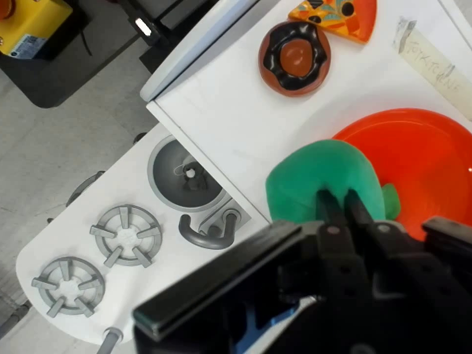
If a radar at the camera scanned the scene, which of the green plushie or the toy donut would give the shorter echo delay?
[A] the green plushie
[B] the toy donut
-> A
To turn away from the green plushie, should the wrist camera pan left or right?
[A] left
[B] right
-> A
Would the test x > width / 2 evaluate to true for the green plushie?
[A] yes
[B] no
-> A
